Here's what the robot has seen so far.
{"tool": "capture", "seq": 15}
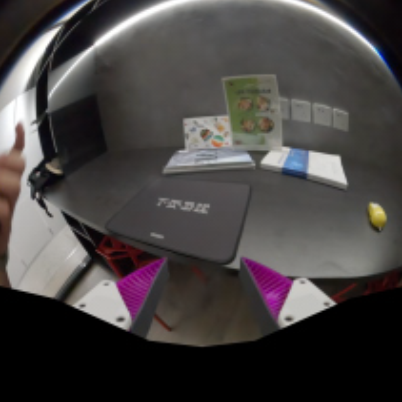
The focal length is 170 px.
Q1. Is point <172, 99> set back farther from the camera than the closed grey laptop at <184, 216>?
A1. yes

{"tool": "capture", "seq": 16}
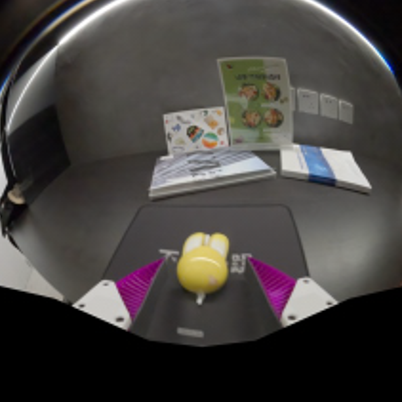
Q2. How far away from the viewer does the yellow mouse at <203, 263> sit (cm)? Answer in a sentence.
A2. The yellow mouse at <203, 263> lies at roughly 17.5 centimetres from the camera.

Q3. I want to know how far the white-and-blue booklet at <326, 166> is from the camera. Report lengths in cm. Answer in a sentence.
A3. Seen from the camera, the white-and-blue booklet at <326, 166> lies at a depth of 36.0 centimetres.

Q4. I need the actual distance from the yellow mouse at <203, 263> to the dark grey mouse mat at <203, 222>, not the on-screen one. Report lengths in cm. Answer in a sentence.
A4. The direct distance between the yellow mouse at <203, 263> and the dark grey mouse mat at <203, 222> works out to 11.7 centimetres.

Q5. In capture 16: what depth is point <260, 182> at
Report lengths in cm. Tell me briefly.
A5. The range from the camera to point <260, 182> is 37.5 centimetres.

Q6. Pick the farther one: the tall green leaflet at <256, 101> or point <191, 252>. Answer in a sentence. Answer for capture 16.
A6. For the tall green leaflet at <256, 101> versus point <191, 252>, the deeper object is the tall green leaflet at <256, 101>.

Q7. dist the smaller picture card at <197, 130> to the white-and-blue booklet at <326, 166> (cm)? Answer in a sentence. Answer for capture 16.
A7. Measured point to point, the smaller picture card at <197, 130> and the white-and-blue booklet at <326, 166> are 43.1 centimetres apart.

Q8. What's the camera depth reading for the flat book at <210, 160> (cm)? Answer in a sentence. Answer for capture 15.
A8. Seen from the camera, the flat book at <210, 160> lies at a depth of 56.9 centimetres.

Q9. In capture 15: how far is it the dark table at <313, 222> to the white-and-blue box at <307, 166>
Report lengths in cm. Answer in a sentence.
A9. A string stretched from the dark table at <313, 222> to the white-and-blue box at <307, 166> would measure 24.7 centimetres.

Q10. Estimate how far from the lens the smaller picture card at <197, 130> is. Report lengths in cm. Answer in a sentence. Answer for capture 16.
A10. The scene depth at the smaller picture card at <197, 130> is 53.3 centimetres.

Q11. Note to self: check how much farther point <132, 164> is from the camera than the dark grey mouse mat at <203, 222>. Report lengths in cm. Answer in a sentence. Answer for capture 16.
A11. The front-to-back separation from the dark grey mouse mat at <203, 222> back to point <132, 164> is 26.2 centimetres.

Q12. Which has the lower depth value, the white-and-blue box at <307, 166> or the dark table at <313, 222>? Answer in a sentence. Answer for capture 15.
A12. Of the dark table at <313, 222> and the white-and-blue box at <307, 166>, the one nearer the lens is the dark table.

